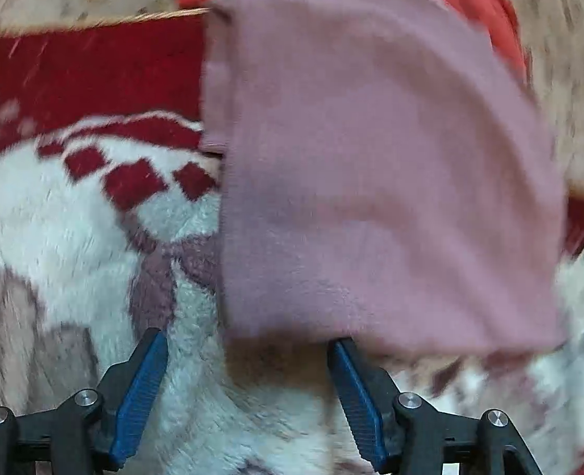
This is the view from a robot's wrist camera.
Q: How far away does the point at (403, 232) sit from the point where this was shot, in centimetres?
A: roughly 14.8 cm
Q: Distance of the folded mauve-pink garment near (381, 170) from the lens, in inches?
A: roughly 5.9 in
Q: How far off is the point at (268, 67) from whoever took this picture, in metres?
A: roughly 0.152 m
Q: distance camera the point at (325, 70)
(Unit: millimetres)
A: roughly 157 mm
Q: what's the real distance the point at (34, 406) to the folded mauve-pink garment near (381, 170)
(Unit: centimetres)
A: roughly 18.1 cm
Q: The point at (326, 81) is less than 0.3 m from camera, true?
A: yes
